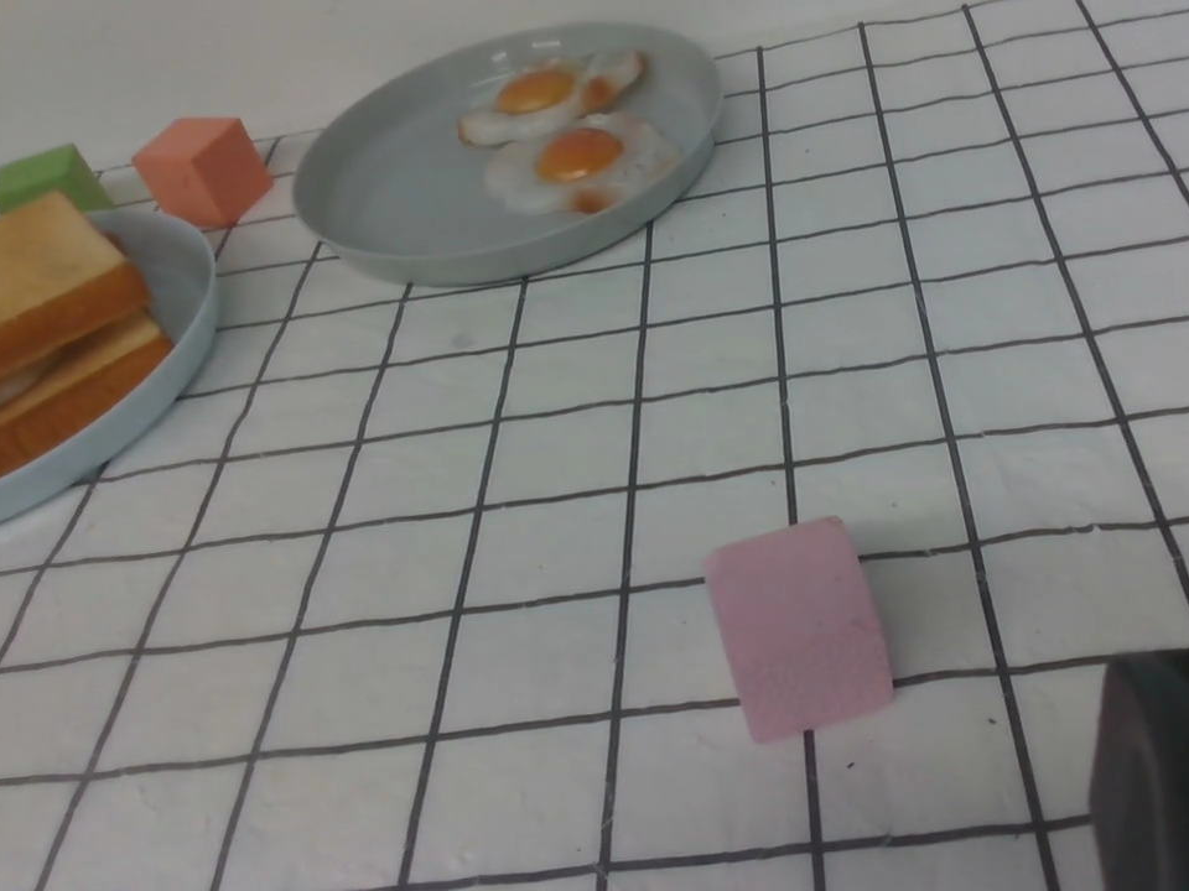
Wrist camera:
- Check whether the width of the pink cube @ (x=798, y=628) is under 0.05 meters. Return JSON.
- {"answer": true}
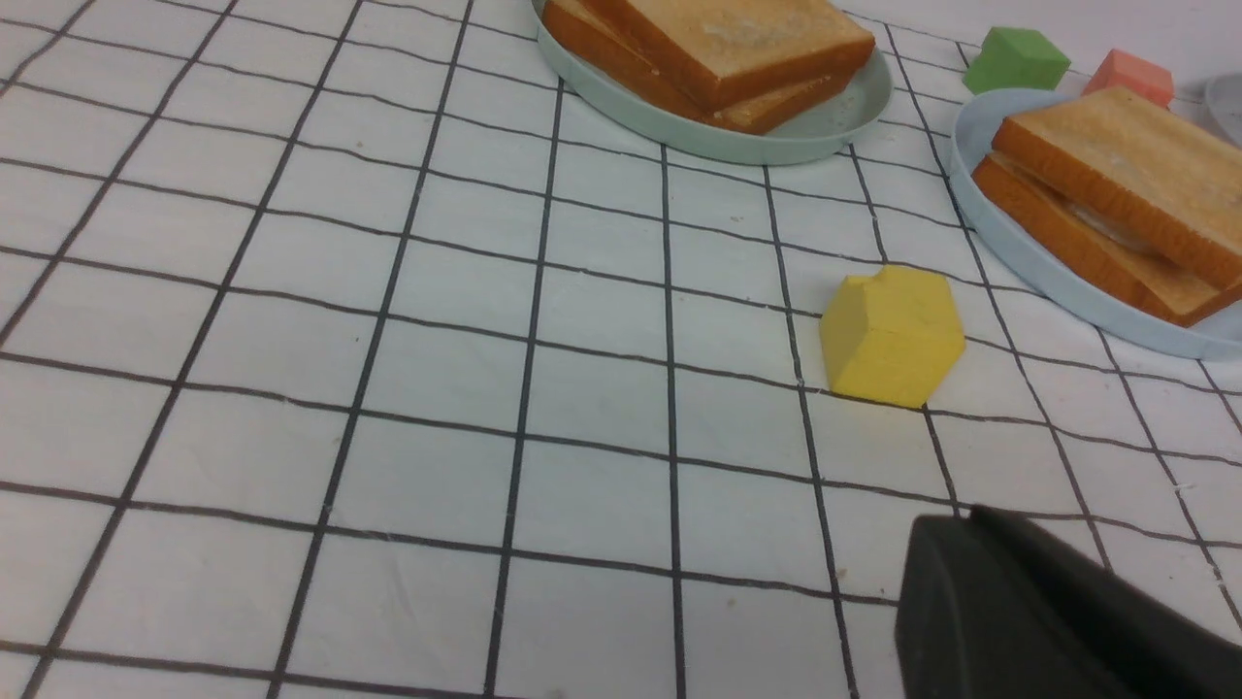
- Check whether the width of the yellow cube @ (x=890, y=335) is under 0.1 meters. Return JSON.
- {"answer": true}
